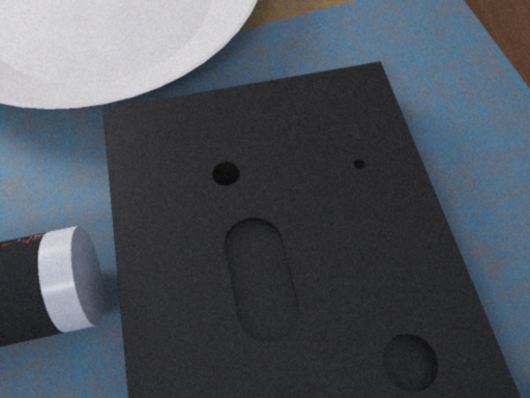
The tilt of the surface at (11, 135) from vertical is 90 deg.
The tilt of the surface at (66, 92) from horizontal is 34 deg.
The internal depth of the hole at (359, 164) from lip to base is 0.3 inches.
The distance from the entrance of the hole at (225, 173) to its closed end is 1.0 inches.
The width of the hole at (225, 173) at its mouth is 0.6 inches.
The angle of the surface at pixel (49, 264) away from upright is 88 deg.
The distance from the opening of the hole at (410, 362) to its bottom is 0.3 inches.
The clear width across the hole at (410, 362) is 1.0 inches.
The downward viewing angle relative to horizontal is 64 deg.
